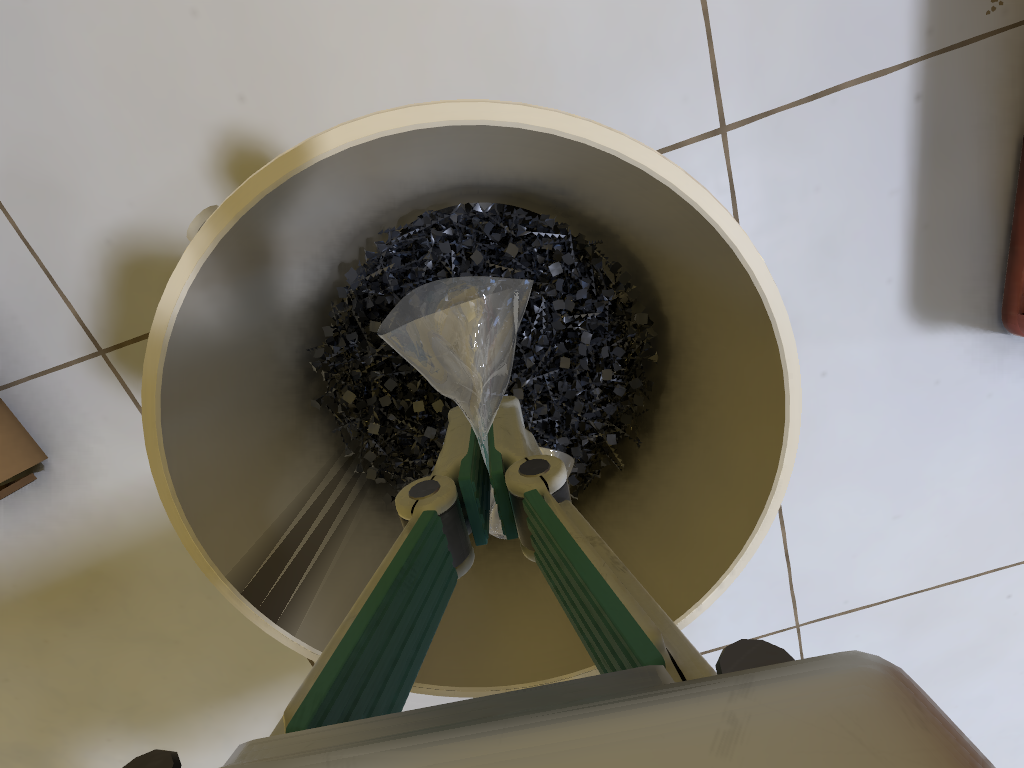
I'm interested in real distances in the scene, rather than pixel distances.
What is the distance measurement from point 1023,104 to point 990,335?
0.461ft

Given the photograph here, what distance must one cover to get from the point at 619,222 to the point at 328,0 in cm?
19.5

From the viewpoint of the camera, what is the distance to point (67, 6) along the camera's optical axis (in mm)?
225

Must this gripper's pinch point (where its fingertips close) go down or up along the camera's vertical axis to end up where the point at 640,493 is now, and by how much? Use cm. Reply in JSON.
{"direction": "down", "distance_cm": 3.2}

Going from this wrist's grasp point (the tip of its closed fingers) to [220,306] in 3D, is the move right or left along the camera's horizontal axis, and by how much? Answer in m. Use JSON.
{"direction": "left", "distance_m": 0.083}

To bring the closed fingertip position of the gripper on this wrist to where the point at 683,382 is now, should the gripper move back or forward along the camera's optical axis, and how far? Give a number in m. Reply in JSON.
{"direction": "forward", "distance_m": 0.040}

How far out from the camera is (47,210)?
0.255 m

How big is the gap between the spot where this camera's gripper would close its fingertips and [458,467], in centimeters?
3.6

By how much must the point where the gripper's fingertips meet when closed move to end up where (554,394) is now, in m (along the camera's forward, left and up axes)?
(0.087, -0.033, 0.017)

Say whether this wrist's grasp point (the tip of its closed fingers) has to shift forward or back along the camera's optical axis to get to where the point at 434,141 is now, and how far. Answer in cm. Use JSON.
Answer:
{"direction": "back", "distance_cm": 4.6}

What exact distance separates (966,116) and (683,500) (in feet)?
0.941

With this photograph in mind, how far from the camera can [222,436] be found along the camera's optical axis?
16.4 cm

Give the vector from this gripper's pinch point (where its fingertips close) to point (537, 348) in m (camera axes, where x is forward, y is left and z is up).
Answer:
(0.051, -0.021, 0.040)

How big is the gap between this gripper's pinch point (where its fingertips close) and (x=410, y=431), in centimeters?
9.3

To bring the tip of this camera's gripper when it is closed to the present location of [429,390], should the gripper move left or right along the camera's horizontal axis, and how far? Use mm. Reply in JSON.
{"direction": "left", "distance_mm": 37}

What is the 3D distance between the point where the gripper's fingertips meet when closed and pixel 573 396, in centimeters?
6.7

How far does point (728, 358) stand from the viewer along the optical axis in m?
0.168

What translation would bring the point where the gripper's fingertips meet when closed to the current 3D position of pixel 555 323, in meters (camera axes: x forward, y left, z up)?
(0.037, -0.029, 0.051)

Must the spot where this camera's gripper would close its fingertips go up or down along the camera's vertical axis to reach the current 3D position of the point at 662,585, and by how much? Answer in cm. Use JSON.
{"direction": "down", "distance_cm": 5.9}

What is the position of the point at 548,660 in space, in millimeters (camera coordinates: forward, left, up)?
(184, -15, -113)
